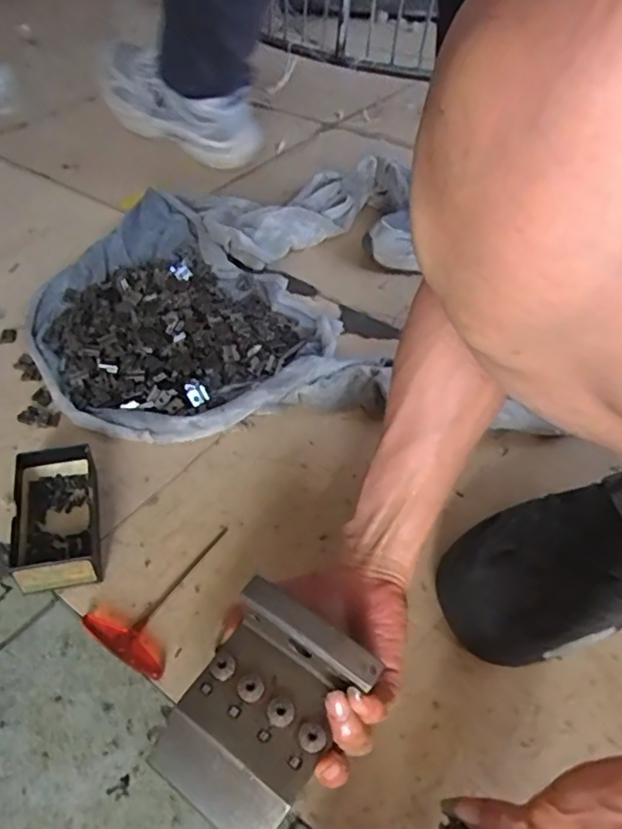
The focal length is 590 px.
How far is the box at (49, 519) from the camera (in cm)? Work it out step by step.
Opposite edges: (49, 448), (58, 589)
Physical size ≈ 12.7 cm
Apparent size = √((58 − 49)² + (589 − 448)²) = 141 px
Depth = focal length × physical size ÷ apparent size = 590 × 12.7 ÷ 141 = 53.1 cm
